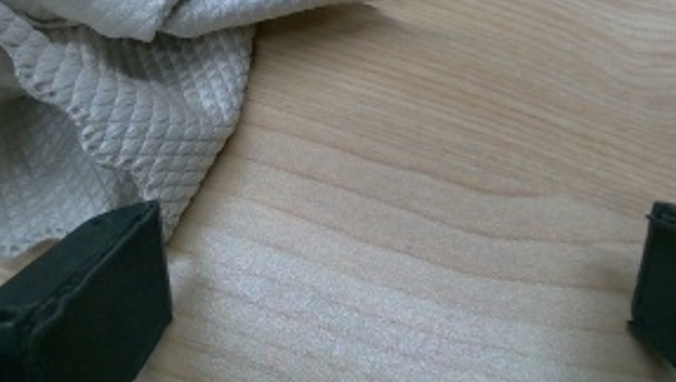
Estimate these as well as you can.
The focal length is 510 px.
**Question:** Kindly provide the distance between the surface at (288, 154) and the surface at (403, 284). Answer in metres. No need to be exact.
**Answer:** 0.04

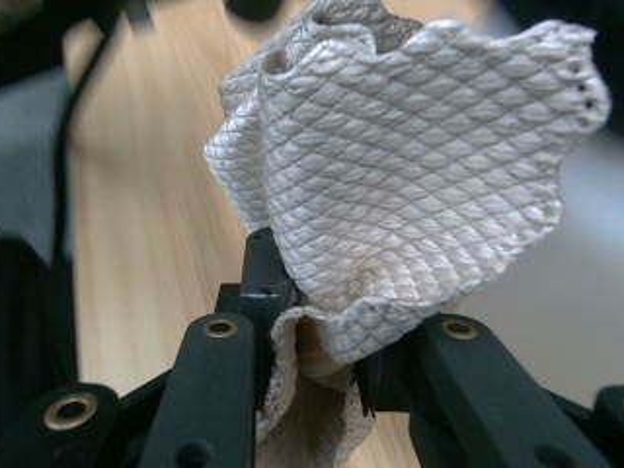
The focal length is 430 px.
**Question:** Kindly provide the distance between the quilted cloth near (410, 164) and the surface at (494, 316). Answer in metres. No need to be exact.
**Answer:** 0.14

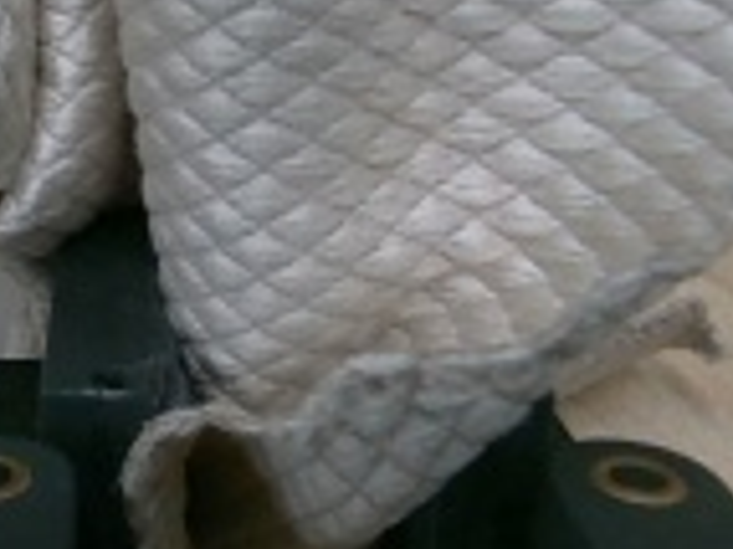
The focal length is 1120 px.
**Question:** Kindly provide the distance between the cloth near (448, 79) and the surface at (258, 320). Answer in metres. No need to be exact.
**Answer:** 0.02

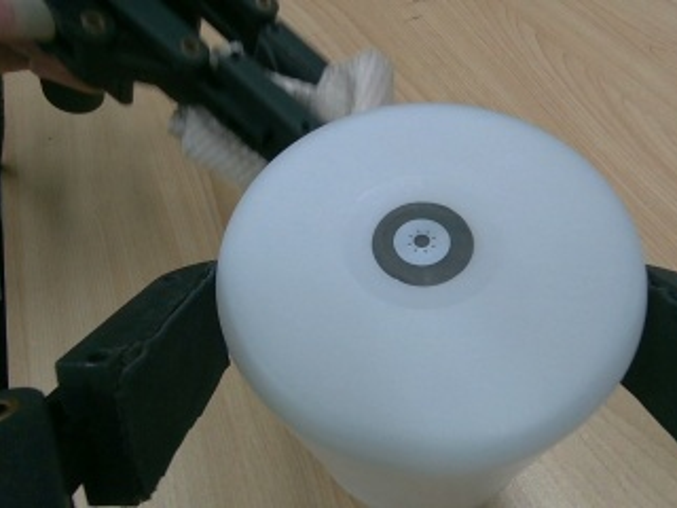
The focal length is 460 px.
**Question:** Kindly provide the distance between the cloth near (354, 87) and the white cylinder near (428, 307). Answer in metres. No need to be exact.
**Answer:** 0.08

